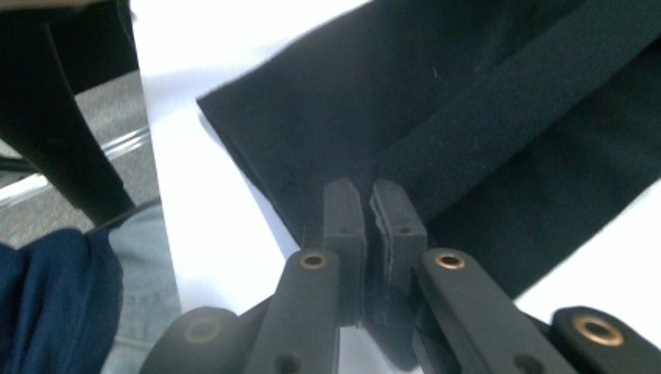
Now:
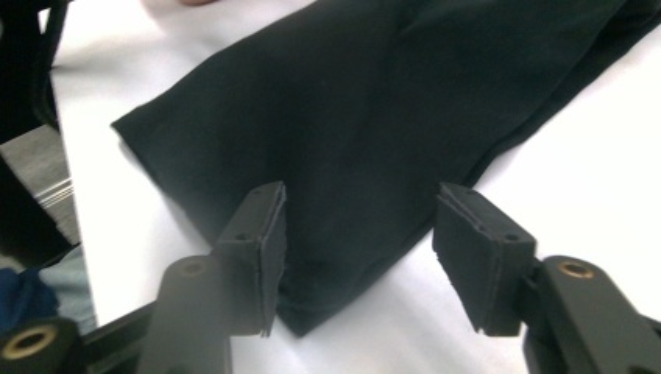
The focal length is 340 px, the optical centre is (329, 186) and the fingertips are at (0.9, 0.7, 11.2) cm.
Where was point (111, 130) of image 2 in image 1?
[197, 105]
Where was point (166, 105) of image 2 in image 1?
[254, 87]
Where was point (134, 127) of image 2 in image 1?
[223, 105]
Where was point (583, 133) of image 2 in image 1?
out of view
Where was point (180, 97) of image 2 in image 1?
[268, 80]
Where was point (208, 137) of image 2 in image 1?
[296, 122]
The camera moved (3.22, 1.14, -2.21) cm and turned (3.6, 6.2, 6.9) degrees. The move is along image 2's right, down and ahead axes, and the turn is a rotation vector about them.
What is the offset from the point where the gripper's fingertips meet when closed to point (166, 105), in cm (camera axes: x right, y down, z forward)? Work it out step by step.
Same point in image 1: (254, 87)
Lens distortion: small
With the camera's turn undone = (254, 87) rotated by (-3.6, -6.2, -6.9) degrees = (205, 119)
Shift in x = 205 − 166 = 39 px
Pixels from centre = 205 − 329 = -124 px
Depth = (focal length × move right − pixels from centre × move ahead) ÷ shift = (340 × 3.22 − (-124) × (-2.21)) ÷ 39 = (1094.8 − 274.04) ÷ 39 = 820.76 ÷ 39 = 21.0 cm
Right of the camera = (x − centre x) × depth ÷ focal length = (166 − 329) × 21.0 ÷ 340 = -10.1 cm
Down from the camera = (y − centre y) × depth ÷ focal length = (105 − 186) × 21.0 ÷ 340 = -5.0 cm
Offset = (right, down, depth) − fingertips = (-10.1, -5.0, 21.0) − (0.9, 0.7, 11.2) = (-11.0, -5.7, 9.8) cm
Between the fingers? no
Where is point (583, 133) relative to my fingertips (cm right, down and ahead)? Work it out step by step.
Same point in image 1: out of view, so can't triangulate
Estimated depth ≈ 18.2 cm
Right of the camera ≈ 13.8 cm
Down from the camera ≈ -2.9 cm
Offset = (right, down, depth) − fingertips = (13.8, -2.9, 18.2) − (0.9, 0.7, 11.2) = (12.9, -3.6, 7.0) cm
Between the fingers? no
